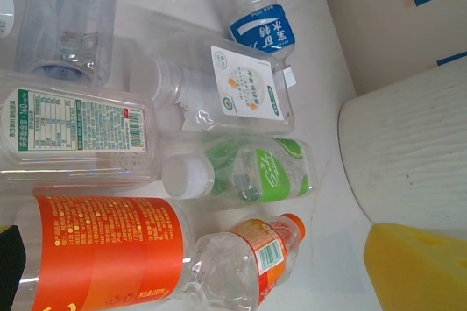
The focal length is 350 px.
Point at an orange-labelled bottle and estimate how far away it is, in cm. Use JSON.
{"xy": [108, 257], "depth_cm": 16.2}
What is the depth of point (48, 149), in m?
0.16
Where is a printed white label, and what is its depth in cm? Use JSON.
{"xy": [55, 137], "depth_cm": 16.3}
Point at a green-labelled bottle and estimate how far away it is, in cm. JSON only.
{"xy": [257, 171], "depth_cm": 27.1}
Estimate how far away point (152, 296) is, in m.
0.18
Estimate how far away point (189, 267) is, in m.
0.19
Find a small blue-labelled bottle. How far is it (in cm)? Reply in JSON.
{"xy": [257, 9], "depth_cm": 36.4}
